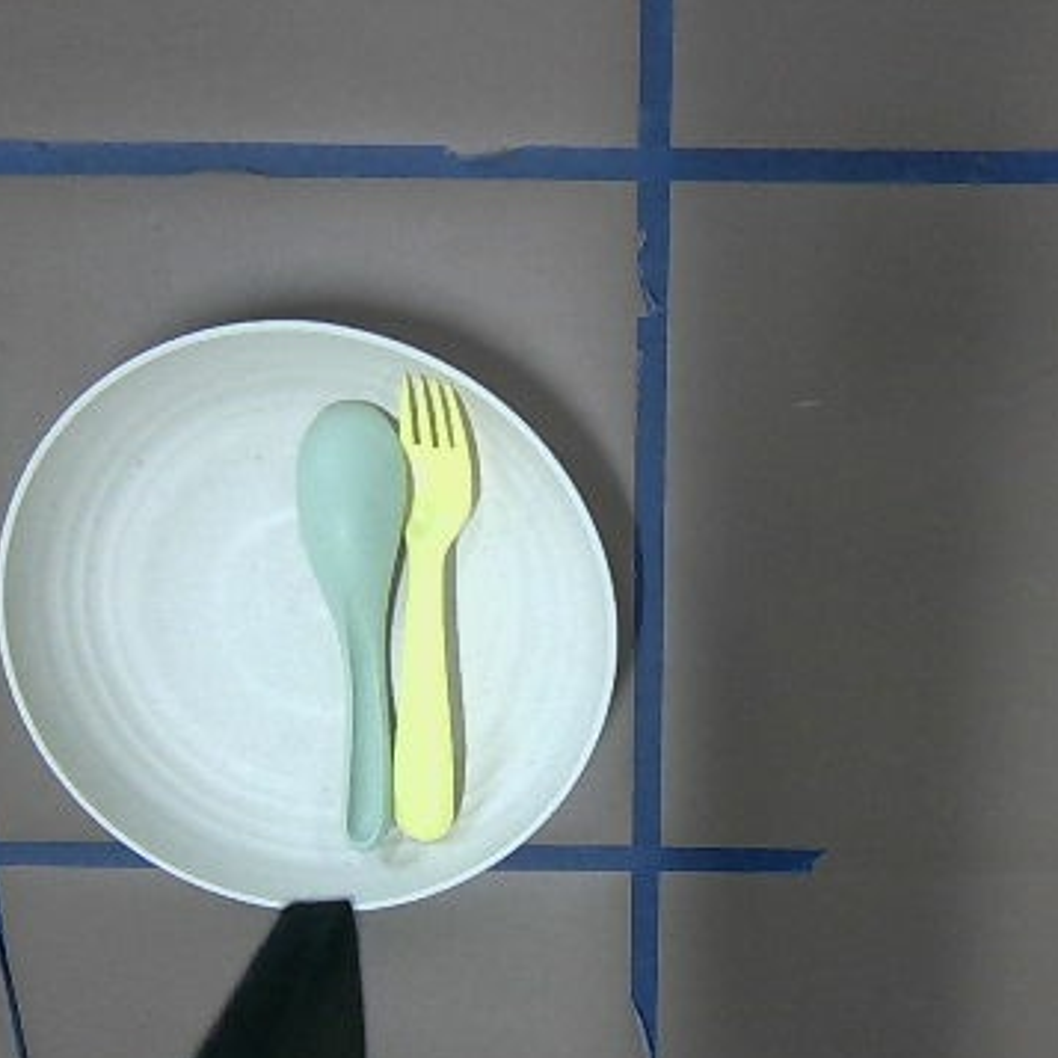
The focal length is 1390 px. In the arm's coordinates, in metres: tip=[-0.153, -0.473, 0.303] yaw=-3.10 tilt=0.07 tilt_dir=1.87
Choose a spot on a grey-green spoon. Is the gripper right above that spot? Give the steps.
Grey-green spoon: pixel (348, 481)
Going straight down, the gripper lands at: (712, 463)
Error right in the picture ≈ -0.117 m
Error up in the picture ≈ -0.001 m
Picture right, in the arm's axes = (cos(yaw), sin(yaw)) = (cos(-3.10), sin(-3.10)) = (-0.999, -0.042)
Picture up, in the arm's axes = (-sin(yaw), cos(yaw)) = (0.042, -0.999)
Move = error right · picture right + error up · picture up = -0.117 · (-0.999, -0.042) + (-0.001) · (0.042, -0.999) = (0.117, 0.006) m
New position = tip + move = (-0.153, -0.473) + (0.117, 0.006) = (-0.036, -0.467) m
Length of the move = √(0.117² + 0.006²) = 0.117 m
Lined up (within 0.02 m)? 0.117 ≥ 0.02, so no
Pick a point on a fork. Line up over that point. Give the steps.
Fork: pixel (434, 437)
Going straight down, the gripper lands at: (712, 463)
Error right in the picture ≈ -0.090 m
Error up in the picture ≈ 0.012 m
Picture right, in the arm's axes = (cos(yaw), sin(yaw)) = (cos(-3.10), sin(-3.10)) = (-0.999, -0.042)
Picture up, in the arm's axes = (-sin(yaw), cos(yaw)) = (0.042, -0.999)
Move = error right · picture right + error up · picture up = -0.090 · (-0.999, -0.042) + 0.012 · (0.042, -0.999) = (0.090, -0.008) m
New position = tip + move = (-0.153, -0.473) + (0.090, -0.008) = (-0.063, -0.481) m
Length of the move = √(0.090² + (-0.008)²) = 0.090 m
Lined up before the move (within 0.02 m)? 0.090 ≥ 0.02, so no
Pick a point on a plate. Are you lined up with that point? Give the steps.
Plate: pixel (164, 629)
Going straight down, the gripper lands at: (712, 463)
Error right in the picture ≈ -0.188 m
Error up in the picture ≈ -0.054 m
Picture right, in the arm's axes = (cos(yaw), sin(yaw)) = (cos(-3.10), sin(-3.10)) = (-0.999, -0.042)
Picture up, in the arm's axes = (-sin(yaw), cos(yaw)) = (0.042, -0.999)
Move = error right · picture right + error up · picture up = -0.188 · (-0.999, -0.042) + (-0.054) · (0.042, -0.999) = (0.186, 0.062) m
New position = tip + move = (-0.153, -0.473) + (0.186, 0.062) = (0.033, -0.411) m
Length of the move = √(0.186² + 0.062²) = 0.196 m
Lined up (within 0.02 m)? 0.196 ≥ 0.02, so no
